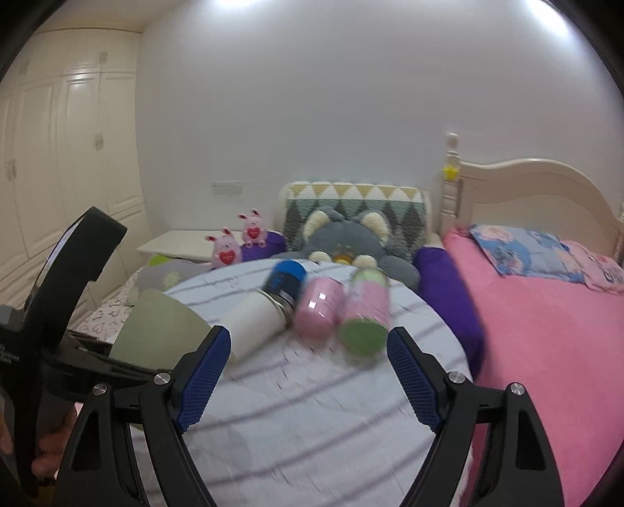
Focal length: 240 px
distance the surface at (263,215) to the surface at (178,221)	79.6 cm
the surface at (263,215) z-depth	143.6 cm
the surface at (433,129) depth from viewpoint	91.0 cm
distant one of the surface at (178,221), the surface at (343,396)	the surface at (178,221)
the surface at (458,265) observed depth	82.6 cm
further back: the surface at (501,272) or the surface at (114,304)	the surface at (114,304)
